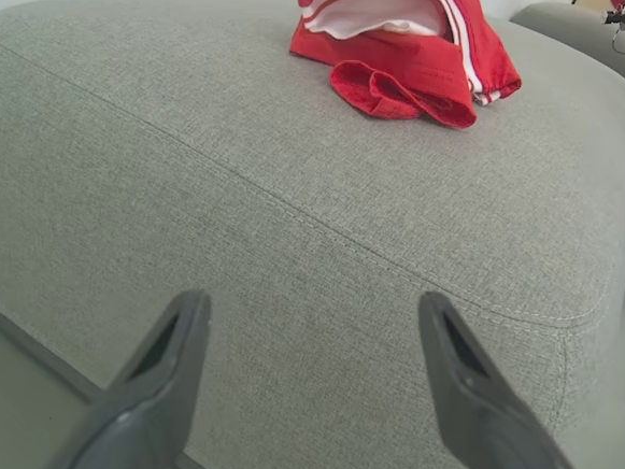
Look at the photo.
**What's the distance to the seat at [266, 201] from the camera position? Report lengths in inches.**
12.4

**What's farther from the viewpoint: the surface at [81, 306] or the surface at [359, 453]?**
surface at [81, 306]

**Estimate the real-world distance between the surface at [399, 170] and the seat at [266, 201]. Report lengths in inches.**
3.4

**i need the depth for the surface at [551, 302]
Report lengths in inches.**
11.5

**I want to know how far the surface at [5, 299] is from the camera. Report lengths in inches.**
17.4

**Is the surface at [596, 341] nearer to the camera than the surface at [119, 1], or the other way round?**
surface at [596, 341]

